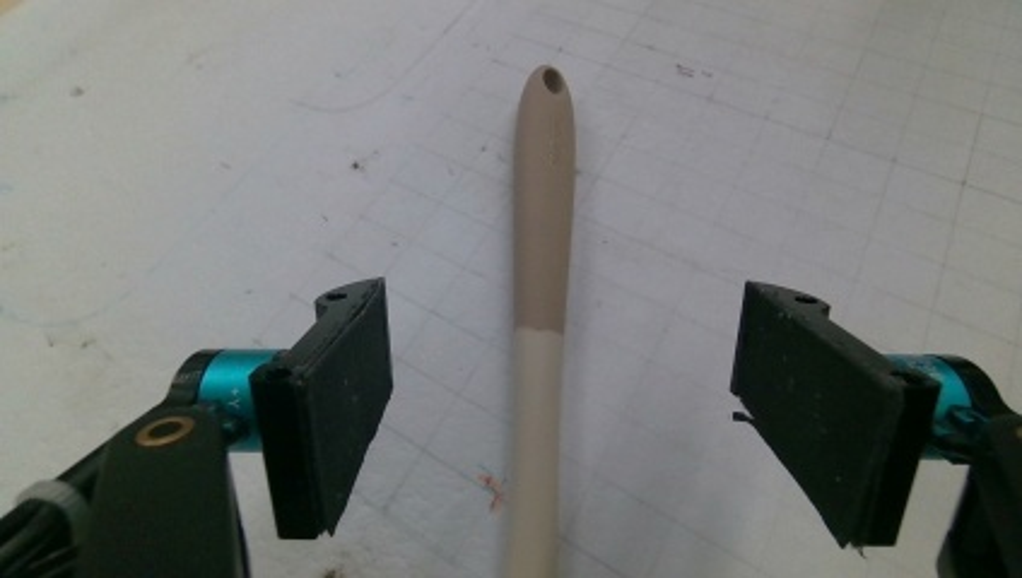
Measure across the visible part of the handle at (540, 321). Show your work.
Physical size ≈ 1.7 cm
Edge pixels: (514, 321), (564, 322)
Size in pixels = √((564 − 514)² + (322 − 321)²) = 50 px
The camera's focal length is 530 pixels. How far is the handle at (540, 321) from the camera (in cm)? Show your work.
Depth = focal length × physical size / size in pixels = 530 × 1.7 / 50 = 18.0 cm
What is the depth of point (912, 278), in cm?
17.4
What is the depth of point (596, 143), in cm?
21.1
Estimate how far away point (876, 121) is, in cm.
20.7
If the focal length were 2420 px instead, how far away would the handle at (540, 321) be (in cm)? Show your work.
Depth = focal length × physical size / size in pixels = 2420 × 1.7 / 50 = 82.3 cm
